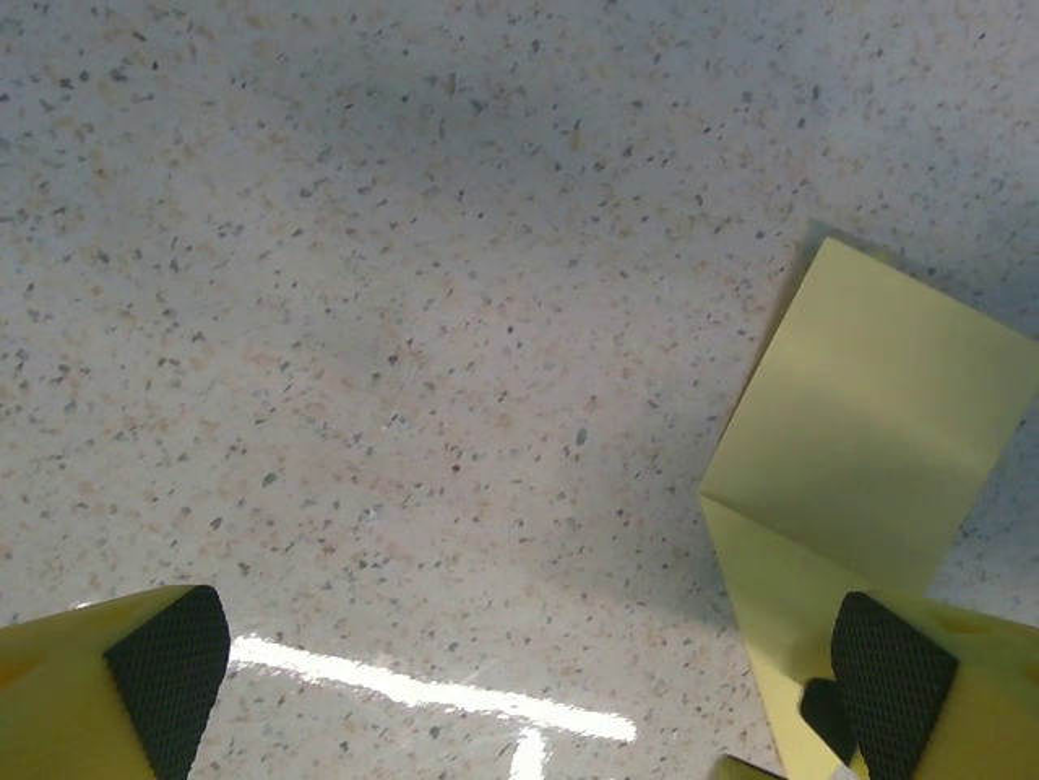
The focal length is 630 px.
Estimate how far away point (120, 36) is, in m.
0.162
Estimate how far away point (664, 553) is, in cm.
21.6
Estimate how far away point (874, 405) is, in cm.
23.2
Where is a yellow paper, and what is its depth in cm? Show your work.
Pixel: (882, 405)
Endpoints: (750, 654), (940, 295)
Apparent size = sqrt((940 - 750)^2 + (654 - 295)^2) = 406 px
Actual size: about 15.1 cm
Distance = focal length * actual size / apparent size = 630 * 15.1 / 406 = 23.4 cm
